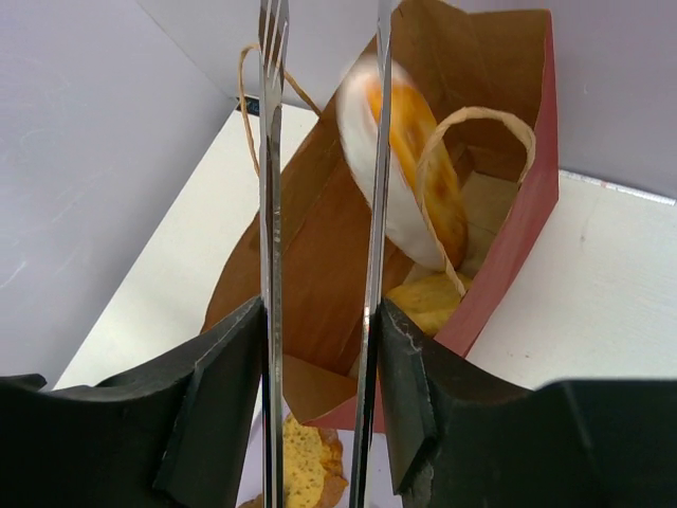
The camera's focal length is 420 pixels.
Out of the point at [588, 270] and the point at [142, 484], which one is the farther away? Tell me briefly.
The point at [588, 270], it's more distant.
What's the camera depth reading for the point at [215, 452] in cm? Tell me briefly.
Its depth is about 8.9cm.
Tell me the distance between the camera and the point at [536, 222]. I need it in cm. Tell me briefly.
The point at [536, 222] sits about 41.1cm away.
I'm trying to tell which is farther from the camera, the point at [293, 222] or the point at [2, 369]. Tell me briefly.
The point at [2, 369] is the farther one.
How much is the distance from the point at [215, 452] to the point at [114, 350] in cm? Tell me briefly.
They're about 72.2cm apart.
